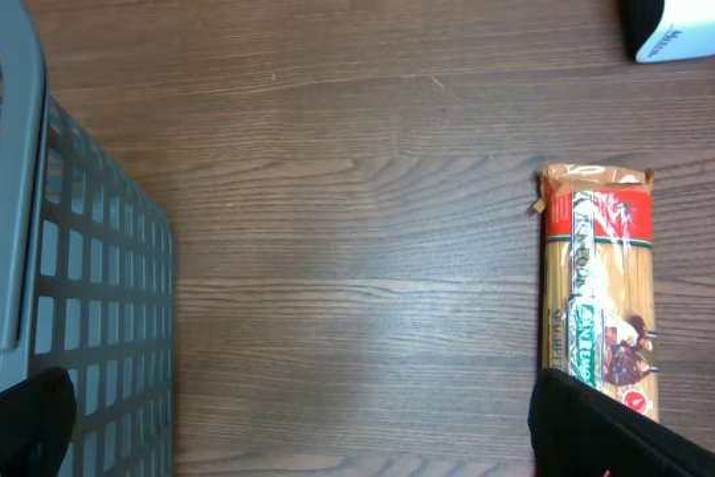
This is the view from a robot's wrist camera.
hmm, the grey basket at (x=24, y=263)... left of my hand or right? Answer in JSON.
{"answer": "left"}
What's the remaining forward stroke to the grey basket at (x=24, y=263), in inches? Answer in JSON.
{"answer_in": 2.8}
